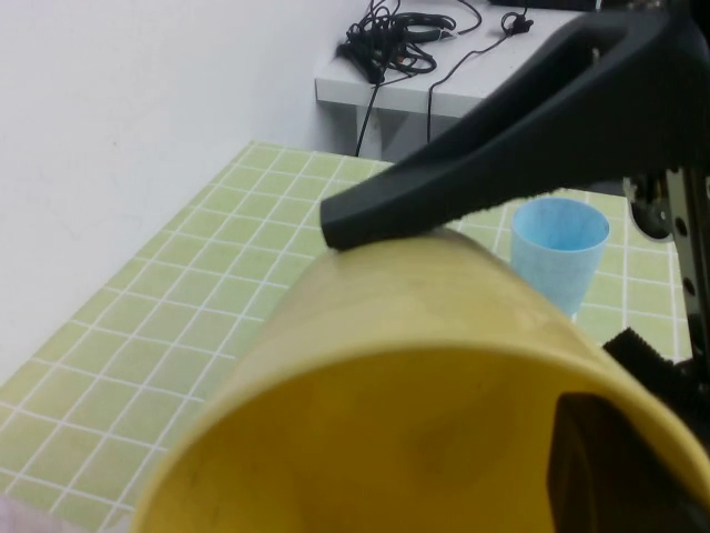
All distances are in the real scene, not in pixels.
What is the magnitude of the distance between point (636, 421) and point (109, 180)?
0.615m

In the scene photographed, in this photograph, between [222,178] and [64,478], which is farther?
[222,178]

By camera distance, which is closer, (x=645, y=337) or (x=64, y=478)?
(x=64, y=478)

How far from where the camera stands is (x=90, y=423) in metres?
0.526

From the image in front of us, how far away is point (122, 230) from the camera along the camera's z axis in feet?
2.212

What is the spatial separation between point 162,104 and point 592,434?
0.668 meters

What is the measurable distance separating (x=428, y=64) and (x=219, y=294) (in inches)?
22.97

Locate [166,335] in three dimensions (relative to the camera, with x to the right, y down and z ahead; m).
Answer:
(-0.169, 0.055, 0.602)

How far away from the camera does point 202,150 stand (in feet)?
2.566

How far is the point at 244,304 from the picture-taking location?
63.4cm

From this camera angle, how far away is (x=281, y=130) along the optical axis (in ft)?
3.184

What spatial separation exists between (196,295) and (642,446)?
1.925ft

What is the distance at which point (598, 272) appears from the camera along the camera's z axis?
0.661 metres

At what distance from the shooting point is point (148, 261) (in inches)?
27.34

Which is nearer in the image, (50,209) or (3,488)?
(3,488)

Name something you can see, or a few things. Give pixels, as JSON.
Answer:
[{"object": "blue cup", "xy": [559, 249]}]

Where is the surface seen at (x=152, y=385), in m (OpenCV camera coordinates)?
(-0.168, 0.092, 0.555)

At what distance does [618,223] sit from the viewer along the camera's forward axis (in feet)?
2.389
